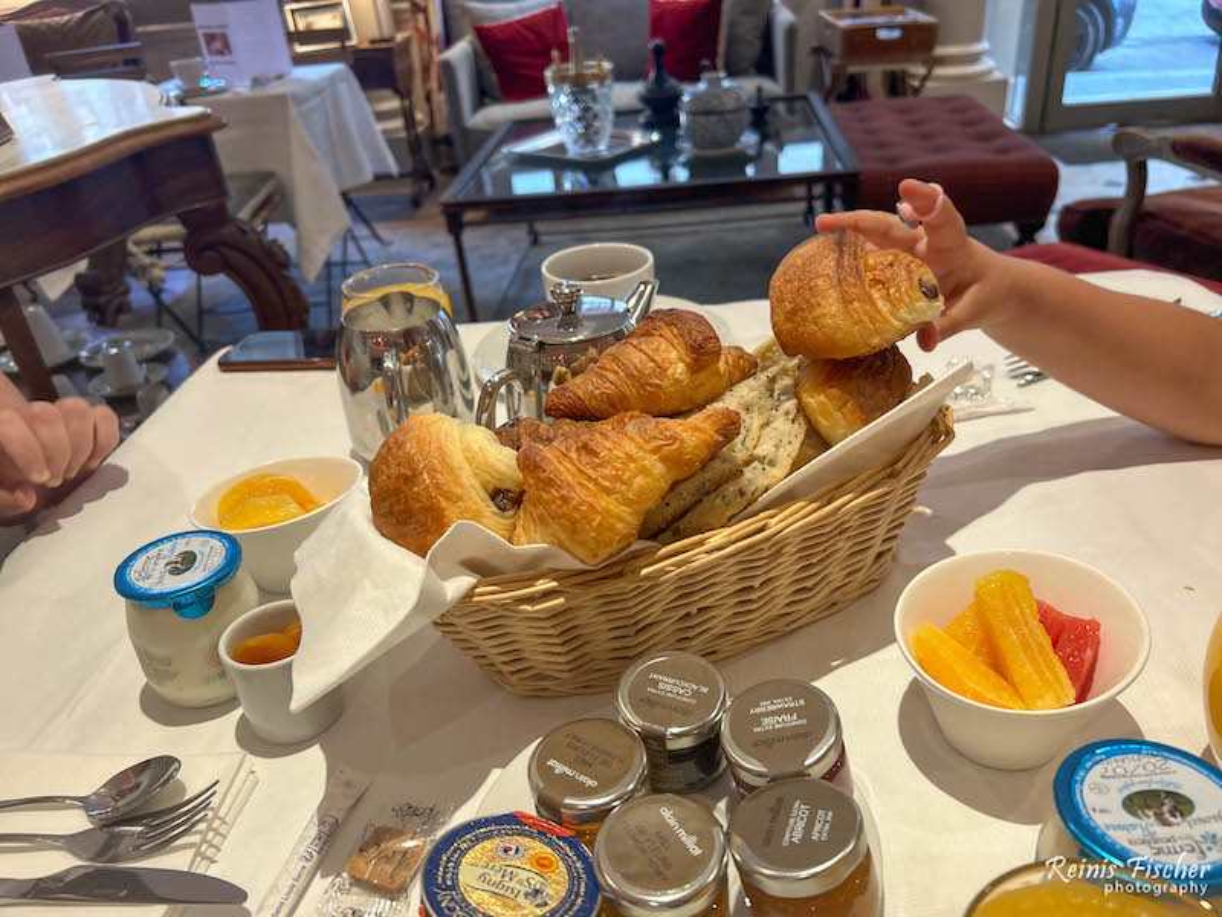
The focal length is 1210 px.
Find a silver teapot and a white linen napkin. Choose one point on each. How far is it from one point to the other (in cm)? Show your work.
Silver teapot: at (558, 346), depth ≈ 72.3 cm
White linen napkin: at (419, 592), depth ≈ 55.7 cm
Difference across the image ≈ 14.1 cm
Depth difference = 72.3 - 55.7 = 16.6 cm
Total distance = √(difference across the image² + depth difference²) = √(14.1² + 16.6²) = 21.8 cm
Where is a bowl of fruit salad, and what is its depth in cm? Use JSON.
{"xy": [1018, 651], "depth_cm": 57.3}
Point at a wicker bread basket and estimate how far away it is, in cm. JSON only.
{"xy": [697, 586], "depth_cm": 61.4}
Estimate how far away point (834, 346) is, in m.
0.646
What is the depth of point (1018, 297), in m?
0.786
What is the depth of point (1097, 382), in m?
0.801
